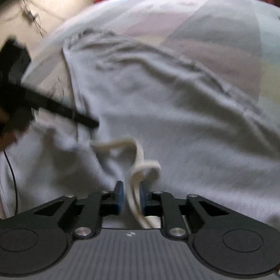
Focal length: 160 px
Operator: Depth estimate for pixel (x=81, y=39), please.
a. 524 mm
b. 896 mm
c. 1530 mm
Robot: a.
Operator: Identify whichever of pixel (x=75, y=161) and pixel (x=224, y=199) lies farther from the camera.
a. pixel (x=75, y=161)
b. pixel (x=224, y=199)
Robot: a.
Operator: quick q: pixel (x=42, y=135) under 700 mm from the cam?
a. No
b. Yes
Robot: b.
